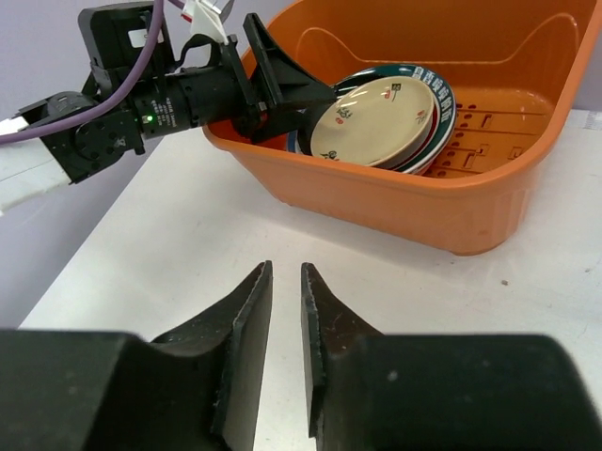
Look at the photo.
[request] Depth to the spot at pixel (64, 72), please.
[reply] 661 mm
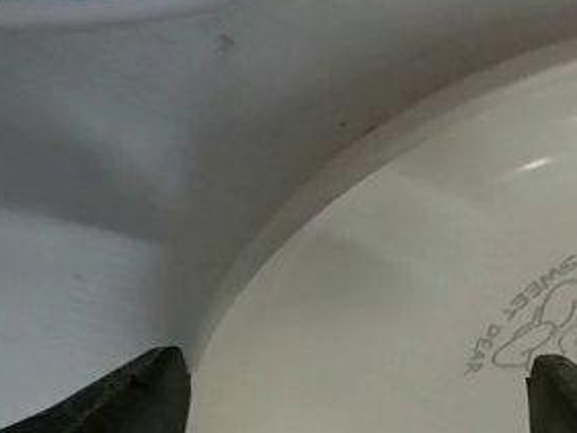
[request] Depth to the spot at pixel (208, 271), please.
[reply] 179 mm
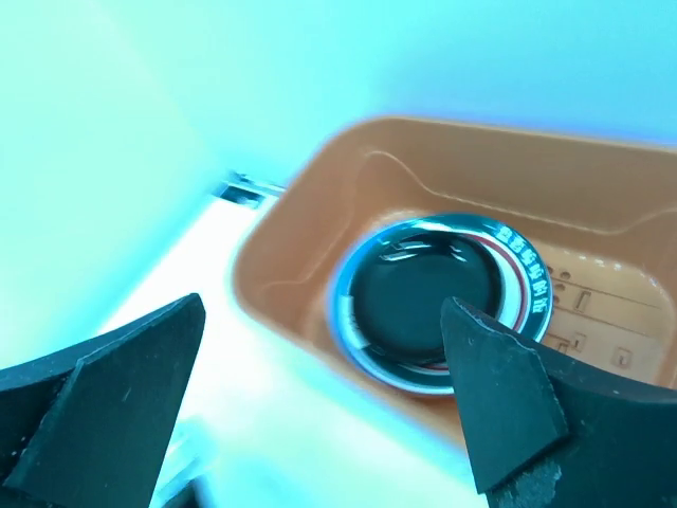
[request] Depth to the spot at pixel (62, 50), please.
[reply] 572 mm
